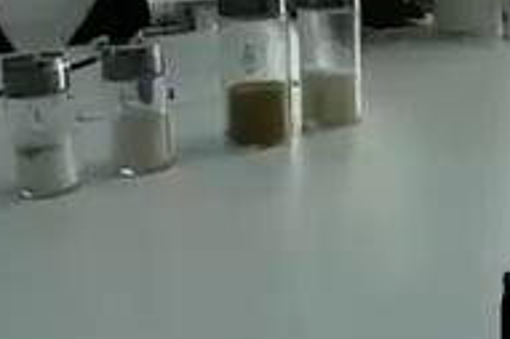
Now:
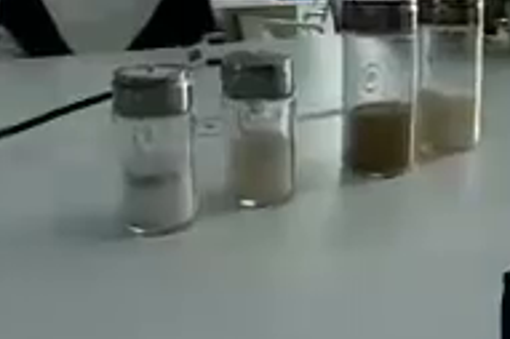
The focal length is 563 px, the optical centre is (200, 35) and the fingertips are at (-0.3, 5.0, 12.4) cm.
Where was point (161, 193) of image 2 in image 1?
[42, 161]
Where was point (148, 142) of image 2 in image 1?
[38, 121]
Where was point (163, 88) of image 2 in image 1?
[41, 71]
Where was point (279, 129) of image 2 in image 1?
[154, 106]
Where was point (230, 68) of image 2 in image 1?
[108, 53]
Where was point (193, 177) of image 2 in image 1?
[74, 148]
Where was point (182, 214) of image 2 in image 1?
[66, 180]
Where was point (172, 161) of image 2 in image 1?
[53, 135]
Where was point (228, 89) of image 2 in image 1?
[105, 72]
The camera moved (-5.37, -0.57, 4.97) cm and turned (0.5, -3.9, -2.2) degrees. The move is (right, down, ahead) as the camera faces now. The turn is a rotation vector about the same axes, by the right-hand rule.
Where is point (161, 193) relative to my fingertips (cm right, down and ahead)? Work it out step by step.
Same point in image 1: (42, 161)
Lens distortion: too large to triangulate
Depth by eye: about 29.0 cm
Right of the camera: about -2.1 cm
Down from the camera: about 8.4 cm
From the fingertips = (right, down, depth) - fingertips = (-2.1, 8.4, 29.0) - (-0.3, 5.0, 12.4) = (-1.8, 3.4, 16.6) cm
If I closed now, would that point be between the fingertips? no
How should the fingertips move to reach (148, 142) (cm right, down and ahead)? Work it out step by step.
Same point in image 1: (38, 121)
Lens distortion: too large to triangulate
Depth by eye: about 28.7 cm
Right of the camera = (x - centre x) * depth / focal length = (148 - 200) * 28.7 / 563 = -2.7 cm
Down from the camera = (y - centre y) * depth / focal length = (142 - 35) * 28.7 / 563 = 5.5 cm
From the fingertips = (right, down, depth) - fingertips = (-2.7, 5.5, 28.7) - (-0.3, 5.0, 12.4) = (-2.4, 0.5, 16.3) cm
If I closed now, would that point be between the fingertips? no
